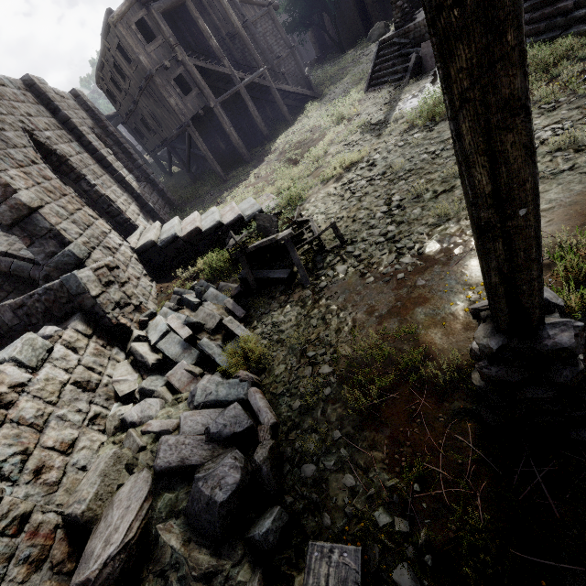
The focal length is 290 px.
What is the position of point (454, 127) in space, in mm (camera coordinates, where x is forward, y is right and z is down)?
(1301, 717, -734)

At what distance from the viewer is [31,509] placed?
3125mm

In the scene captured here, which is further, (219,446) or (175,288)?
(175,288)

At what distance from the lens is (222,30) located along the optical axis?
2000 centimetres

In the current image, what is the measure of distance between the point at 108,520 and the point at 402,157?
9.28m

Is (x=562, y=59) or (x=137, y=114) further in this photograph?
(x=137, y=114)

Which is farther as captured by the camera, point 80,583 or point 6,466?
point 6,466

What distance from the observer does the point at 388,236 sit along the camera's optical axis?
5738mm

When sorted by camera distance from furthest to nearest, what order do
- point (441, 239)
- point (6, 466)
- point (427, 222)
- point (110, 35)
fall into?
1. point (110, 35)
2. point (427, 222)
3. point (441, 239)
4. point (6, 466)

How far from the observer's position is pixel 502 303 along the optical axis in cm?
193

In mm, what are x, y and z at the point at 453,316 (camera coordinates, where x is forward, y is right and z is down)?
(3859, 2117, 308)

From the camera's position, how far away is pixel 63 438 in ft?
13.8

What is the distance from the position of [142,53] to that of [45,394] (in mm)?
19237

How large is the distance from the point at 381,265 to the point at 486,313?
121 inches

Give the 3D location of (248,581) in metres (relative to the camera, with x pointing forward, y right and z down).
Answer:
(2.87, -0.43, 2.83)

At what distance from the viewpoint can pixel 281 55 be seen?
22.4 meters

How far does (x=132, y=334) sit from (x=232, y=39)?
2342 cm

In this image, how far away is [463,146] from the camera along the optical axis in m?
1.34

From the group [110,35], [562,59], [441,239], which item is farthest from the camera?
[110,35]

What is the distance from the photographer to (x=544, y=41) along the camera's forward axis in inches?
312

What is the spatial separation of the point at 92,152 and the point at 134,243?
5.45 metres

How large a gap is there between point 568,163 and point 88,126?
18.1m

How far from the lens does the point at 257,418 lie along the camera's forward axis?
4.37 metres
